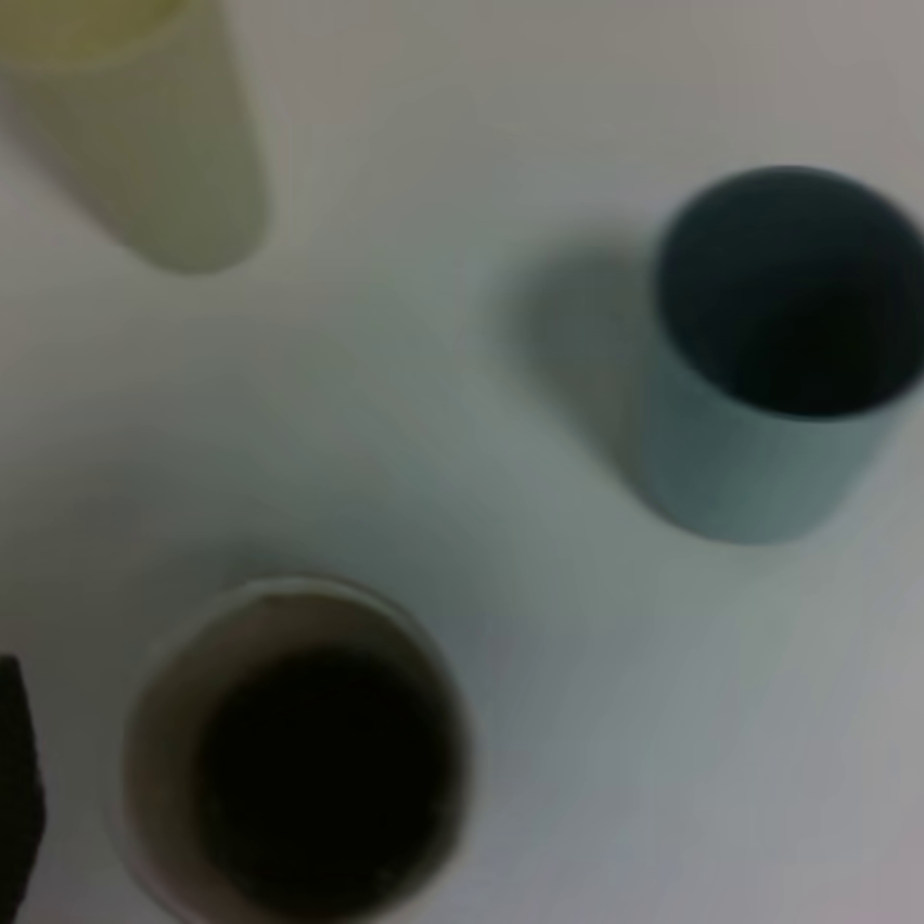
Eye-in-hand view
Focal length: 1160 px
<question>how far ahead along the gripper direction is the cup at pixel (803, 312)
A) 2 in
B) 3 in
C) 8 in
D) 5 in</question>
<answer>C</answer>
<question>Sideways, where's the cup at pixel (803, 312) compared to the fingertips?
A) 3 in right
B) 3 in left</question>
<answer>A</answer>
